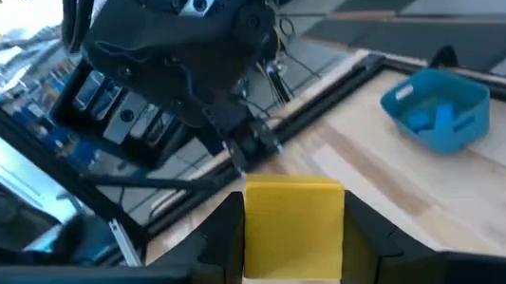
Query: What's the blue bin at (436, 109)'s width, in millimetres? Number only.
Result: 175
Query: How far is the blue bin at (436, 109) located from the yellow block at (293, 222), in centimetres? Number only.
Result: 53.5
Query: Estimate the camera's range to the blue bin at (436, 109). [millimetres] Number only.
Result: 517
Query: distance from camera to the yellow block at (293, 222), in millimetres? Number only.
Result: 90
